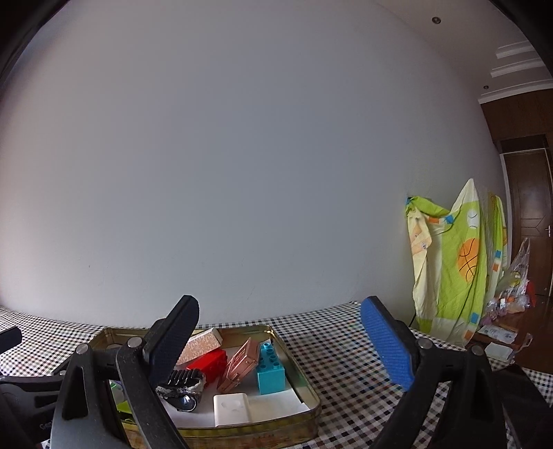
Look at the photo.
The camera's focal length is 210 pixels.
Camera distance of the surface at (333, 330), in metres? Answer in JSON.
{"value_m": 0.369}
Is the copper case at (242, 364) less than 0.08 m away from where the picture was taken? Answer in JSON.
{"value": false}
How far off is the surface at (242, 375) from whoever took this picture, in metres? Answer in JSON.
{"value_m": 0.192}
Do you see a teal brick anywhere? Answer in JSON.
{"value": true}
Find a gold tin tray and give the pixel. Answer in JSON.
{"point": [298, 380]}
